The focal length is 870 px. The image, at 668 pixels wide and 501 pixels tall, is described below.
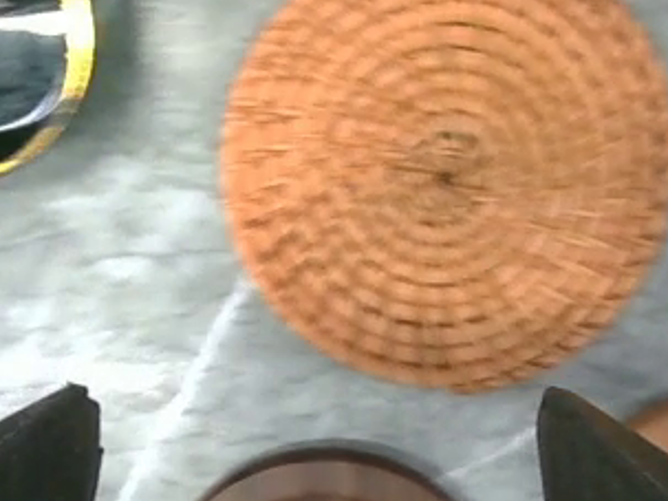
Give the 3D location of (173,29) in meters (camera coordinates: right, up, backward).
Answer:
(-0.038, 0.052, -0.208)

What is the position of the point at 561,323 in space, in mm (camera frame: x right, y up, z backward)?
(55, -18, -208)

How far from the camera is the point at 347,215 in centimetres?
20.7

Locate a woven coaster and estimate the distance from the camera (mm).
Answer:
[450,155], 204 mm

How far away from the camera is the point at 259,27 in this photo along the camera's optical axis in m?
0.207

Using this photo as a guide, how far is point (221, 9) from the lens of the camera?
20.6 centimetres

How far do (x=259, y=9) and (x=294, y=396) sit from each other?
0.094 m

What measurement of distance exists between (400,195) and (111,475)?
105mm

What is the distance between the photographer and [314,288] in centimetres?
21.0

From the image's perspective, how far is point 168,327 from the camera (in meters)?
0.218

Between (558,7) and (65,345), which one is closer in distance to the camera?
(558,7)

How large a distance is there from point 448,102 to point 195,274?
0.244 feet

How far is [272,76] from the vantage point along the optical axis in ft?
0.670

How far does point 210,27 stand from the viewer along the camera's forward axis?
0.207 metres

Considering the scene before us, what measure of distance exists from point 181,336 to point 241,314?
0.053 ft

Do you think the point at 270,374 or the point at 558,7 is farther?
the point at 270,374

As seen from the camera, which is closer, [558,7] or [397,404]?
[558,7]

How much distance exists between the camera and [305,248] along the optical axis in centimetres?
20.8
